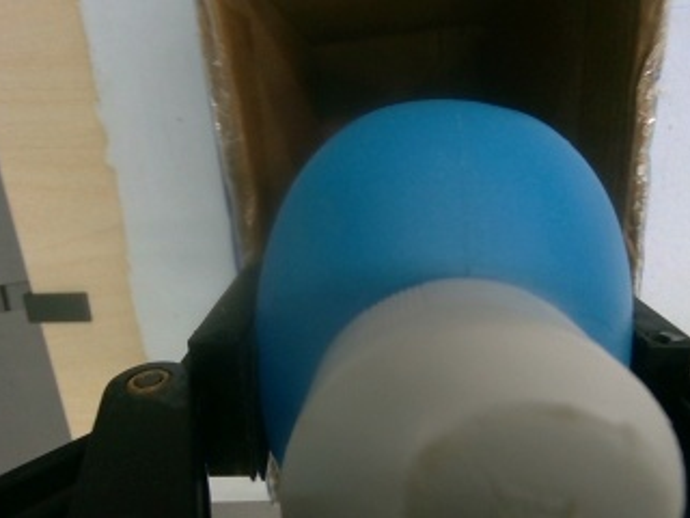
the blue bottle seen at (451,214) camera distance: 3.2 inches
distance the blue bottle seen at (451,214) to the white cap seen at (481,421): 1.5 inches
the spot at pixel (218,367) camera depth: 3.4 inches
